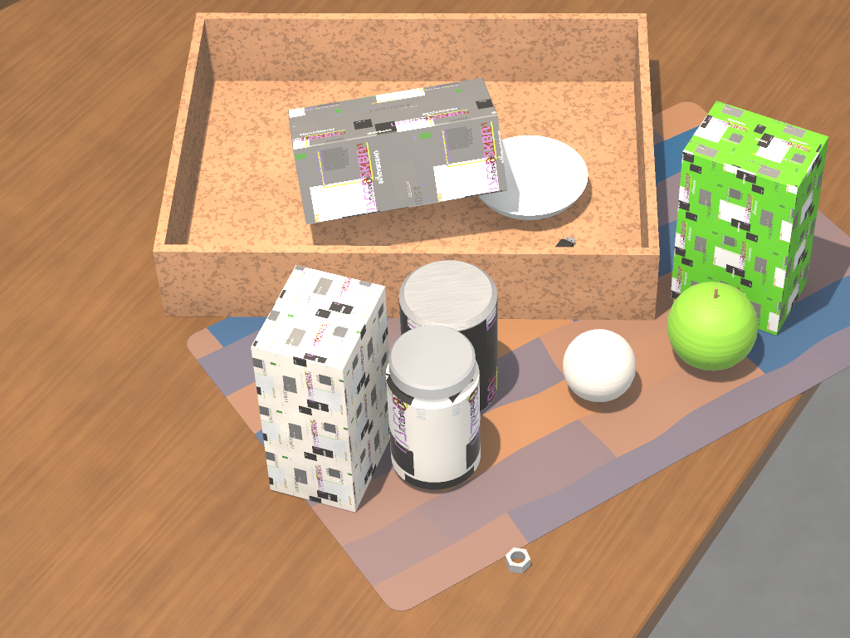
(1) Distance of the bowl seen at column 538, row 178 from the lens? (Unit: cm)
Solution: 176 cm.
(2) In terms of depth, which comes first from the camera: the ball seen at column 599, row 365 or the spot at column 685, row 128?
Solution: The ball seen at column 599, row 365.
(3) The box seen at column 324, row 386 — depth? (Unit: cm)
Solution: 143 cm.
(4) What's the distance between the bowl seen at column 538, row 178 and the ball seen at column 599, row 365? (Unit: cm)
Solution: 26 cm.
